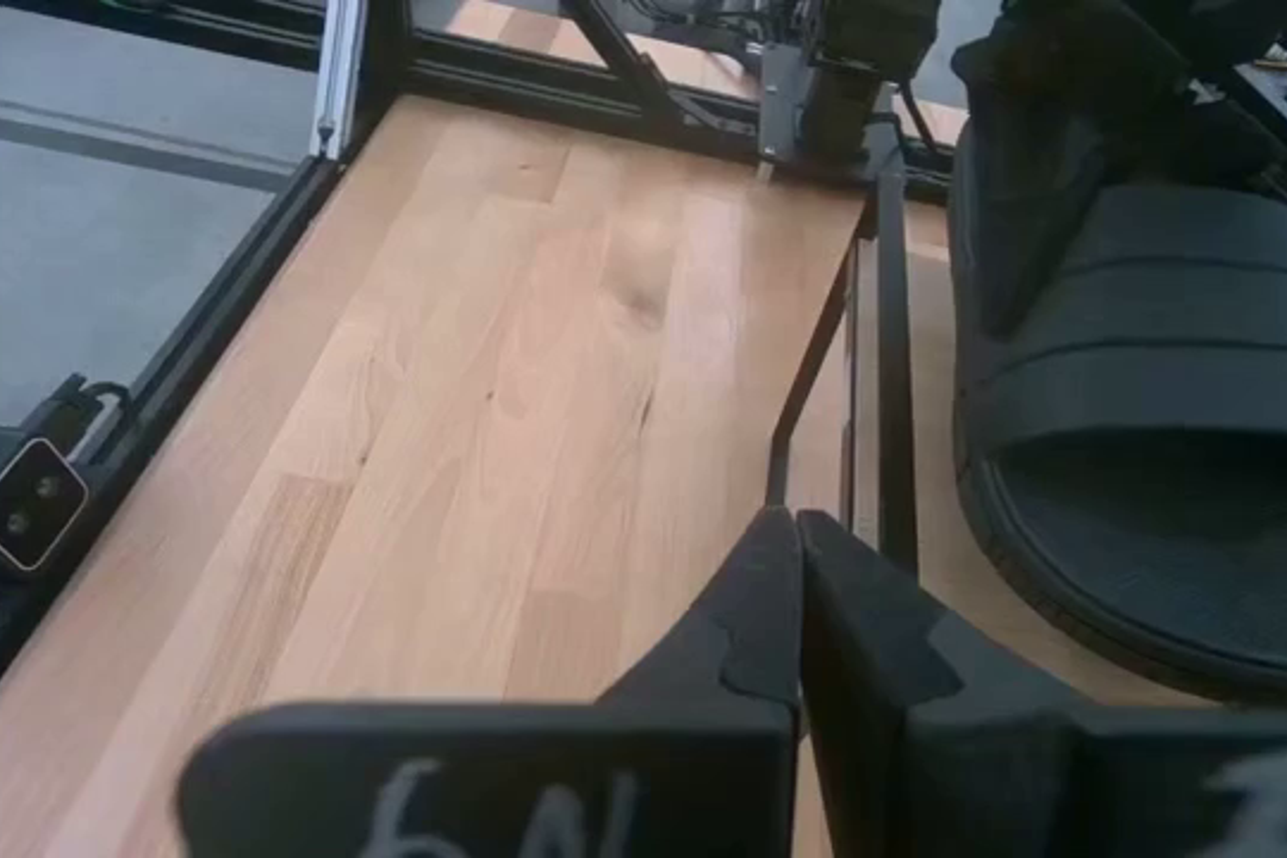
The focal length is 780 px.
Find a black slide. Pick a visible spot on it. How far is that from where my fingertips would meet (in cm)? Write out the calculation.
Where the fingertips would meet: pixel (799, 558), depth ~ 10.9 cm
Black slide: pixel (1169, 437), depth ~ 19.3 cm
Forward = object depth - fingertip depth = 19.3 - 10.9 = 8.4 cm
Right of the fingertips ~ 10.1 cm
Down from the fingertips ~ -1.6 cm
Distance = sqrt(forward**2 + right**2 + down**2) = sqrt(8.4**2 + 10.1**2 + (-1.6)**2) = 13.2 cm
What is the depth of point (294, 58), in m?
0.585
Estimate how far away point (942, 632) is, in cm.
6.9
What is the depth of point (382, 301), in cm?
45.9
